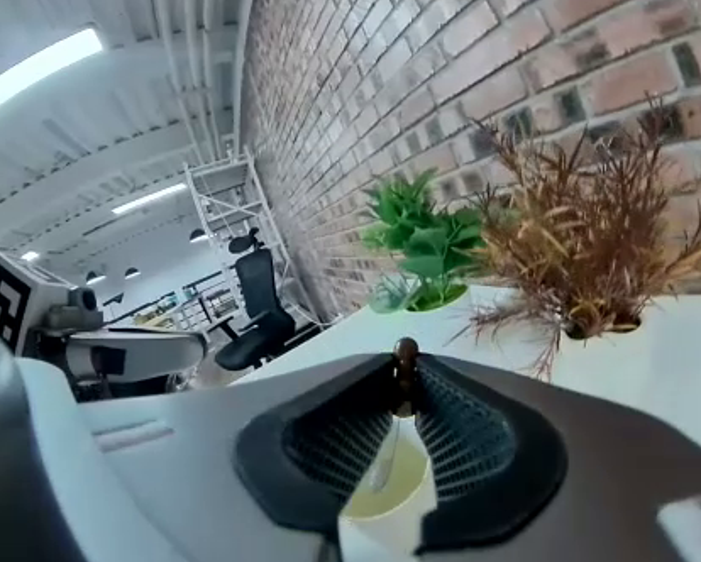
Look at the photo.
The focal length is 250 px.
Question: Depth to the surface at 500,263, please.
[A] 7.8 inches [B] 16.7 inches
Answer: A

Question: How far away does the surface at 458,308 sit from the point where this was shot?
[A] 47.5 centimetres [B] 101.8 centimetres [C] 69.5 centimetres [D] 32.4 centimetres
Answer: D

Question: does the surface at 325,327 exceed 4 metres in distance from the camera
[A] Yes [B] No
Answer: B

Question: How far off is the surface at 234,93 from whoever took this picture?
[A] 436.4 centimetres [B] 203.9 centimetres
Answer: B

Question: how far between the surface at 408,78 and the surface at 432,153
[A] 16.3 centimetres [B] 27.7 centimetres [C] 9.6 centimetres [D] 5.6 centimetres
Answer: A

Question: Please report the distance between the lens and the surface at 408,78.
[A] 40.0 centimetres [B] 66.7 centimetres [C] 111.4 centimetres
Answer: A

